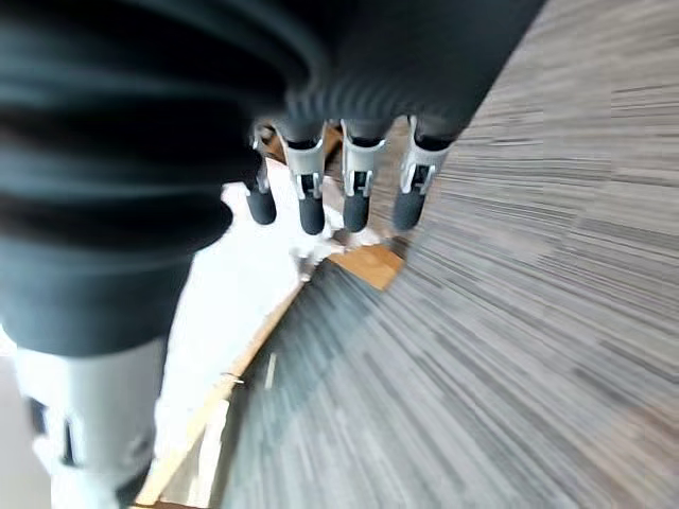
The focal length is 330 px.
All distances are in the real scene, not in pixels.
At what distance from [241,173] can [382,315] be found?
3.173ft

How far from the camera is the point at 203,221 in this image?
0.074m

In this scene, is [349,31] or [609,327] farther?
[609,327]

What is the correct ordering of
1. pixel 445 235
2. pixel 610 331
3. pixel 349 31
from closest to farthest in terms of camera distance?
pixel 349 31, pixel 610 331, pixel 445 235

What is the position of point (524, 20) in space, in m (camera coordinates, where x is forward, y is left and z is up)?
(0.067, -0.040, 0.050)

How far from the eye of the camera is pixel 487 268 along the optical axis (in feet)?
2.562

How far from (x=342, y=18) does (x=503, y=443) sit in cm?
70.3

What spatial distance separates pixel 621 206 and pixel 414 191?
699 millimetres

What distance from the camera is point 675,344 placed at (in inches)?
18.43

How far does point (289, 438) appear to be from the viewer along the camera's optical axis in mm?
1094

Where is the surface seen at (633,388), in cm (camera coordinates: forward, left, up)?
(48.4, -45.0, -17.1)

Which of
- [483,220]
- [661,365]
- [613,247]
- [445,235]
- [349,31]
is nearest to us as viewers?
[349,31]

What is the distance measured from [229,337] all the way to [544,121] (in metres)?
1.033

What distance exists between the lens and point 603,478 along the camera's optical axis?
18.28 inches

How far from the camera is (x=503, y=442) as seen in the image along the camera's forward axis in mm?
588

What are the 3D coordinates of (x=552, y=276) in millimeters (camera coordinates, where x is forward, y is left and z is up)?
(654, -444, -10)

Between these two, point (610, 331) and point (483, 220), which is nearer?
point (610, 331)

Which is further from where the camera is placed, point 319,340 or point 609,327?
point 319,340

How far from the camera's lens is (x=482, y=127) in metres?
1.047

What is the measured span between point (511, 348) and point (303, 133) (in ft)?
2.222

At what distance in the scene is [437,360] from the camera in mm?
775

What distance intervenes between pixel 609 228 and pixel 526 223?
161 millimetres

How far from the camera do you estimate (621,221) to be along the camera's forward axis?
0.601m
